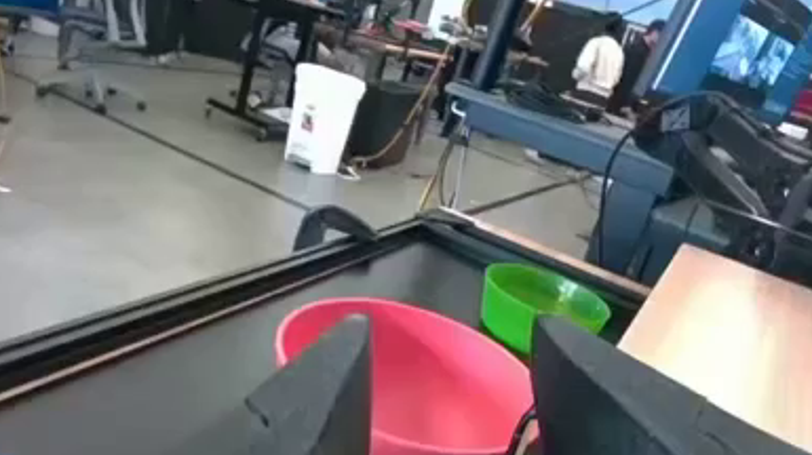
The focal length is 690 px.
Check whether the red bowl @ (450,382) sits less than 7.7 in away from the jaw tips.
nope

